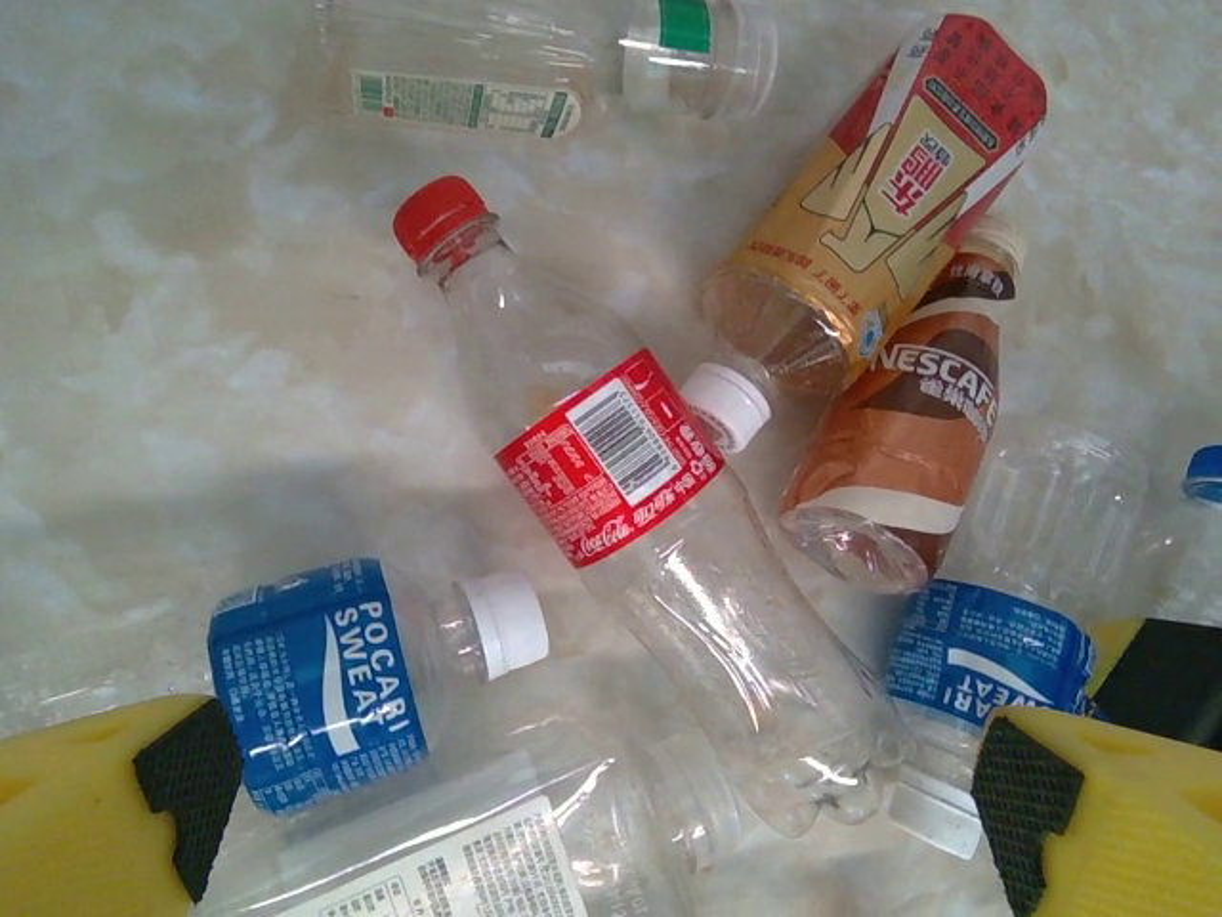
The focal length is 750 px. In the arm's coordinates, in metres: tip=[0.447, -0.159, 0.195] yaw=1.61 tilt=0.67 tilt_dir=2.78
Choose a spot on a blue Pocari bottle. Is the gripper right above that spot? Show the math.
Blue Pocari bottle: pixel (323, 681)
Going straight down, the gripper lands at: (466, 648)
Error right in the image ≈ -0.038 m
Error up in the image ≈ -0.006 m
Image right, in the arm's axes = (cos(yaw), sin(yaw)) = (cos(1.61), sin(1.61)) = (-0.039, 0.999)
Image up, in the arm's axes = (-sin(yaw), cos(yaw)) = (-0.999, -0.039)
Move = error right * image right + error up * image up = -0.038 * (-0.039, 0.999) + (-0.006) * (-0.999, -0.039) = (0.007, -0.038) m
Goal = tip + move = (0.447, -0.159) + (0.007, -0.038) = (0.454, -0.197) m
Distance to move = sqrt(0.007^2 + (-0.038)^2) = 0.039 m
Lined up (within 0.02 m)? 0.039 >= 0.02, so no
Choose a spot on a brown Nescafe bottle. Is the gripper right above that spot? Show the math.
Brown Nescafe bottle: pixel (909, 430)
Going straight down, the gripper lands at: (466, 648)
Error right in the image ≈ 0.144 m
Error up in the image ≈ 0.070 m
Image right, in the arm's axes = (cos(yaw), sin(yaw)) = (cos(1.61), sin(1.61)) = (-0.039, 0.999)
Image up, in the arm's axes = (-sin(yaw), cos(yaw)) = (-0.999, -0.039)
Move = error right * image right + error up * image up = 0.144 * (-0.039, 0.999) + 0.070 * (-0.999, -0.039) = (-0.076, 0.141) m
Goal = tip + move = (0.447, -0.159) + (-0.076, 0.141) = (0.371, -0.018) m
Distance to move = sqrt((-0.076)^2 + 0.141^2) = 0.160 m
Lined up (within 0.02 m)? 0.160 >= 0.02, so no
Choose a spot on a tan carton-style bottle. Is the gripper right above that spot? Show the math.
Tan carton-style bottle: pixel (879, 193)
Going straight down, the gripper lands at: (466, 648)
Error right in the image ≈ 0.130 m
Error up in the image ≈ 0.150 m
Image right, in the arm's axes = (cos(yaw), sin(yaw)) = (cos(1.61), sin(1.61)) = (-0.039, 0.999)
Image up, in the arm's axes = (-sin(yaw), cos(yaw)) = (-0.999, -0.039)
Move = error right * image right + error up * image up = 0.130 * (-0.039, 0.999) + 0.150 * (-0.999, -0.039) = (-0.155, 0.124) m
Goal = tip + move = (0.447, -0.159) + (-0.155, 0.124) = (0.292, -0.035) m
Distance to move = sqrt((-0.155)^2 + 0.124^2) = 0.198 m
Lined up (within 0.02 m)? 0.198 >= 0.02, so no
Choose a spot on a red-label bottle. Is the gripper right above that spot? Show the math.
Red-label bottle: pixel (631, 516)
Going straight down, the gripper lands at: (466, 648)
Error right in the image ≈ 0.045 m
Error up in the image ≈ 0.039 m
Image right, in the arm's axes = (cos(yaw), sin(yaw)) = (cos(1.61), sin(1.61)) = (-0.039, 0.999)
Image up, in the arm's axes = (-sin(yaw), cos(yaw)) = (-0.999, -0.039)
Move = error right * image right + error up * image up = 0.045 * (-0.039, 0.999) + 0.039 * (-0.999, -0.039) = (-0.041, 0.043) m
Goal = tip + move = (0.447, -0.159) + (-0.041, 0.043) = (0.406, -0.116) m
Distance to move = sqrt((-0.041)^2 + 0.043^2) = 0.059 m
Lined up (within 0.02 m)? 0.059 >= 0.02, so no
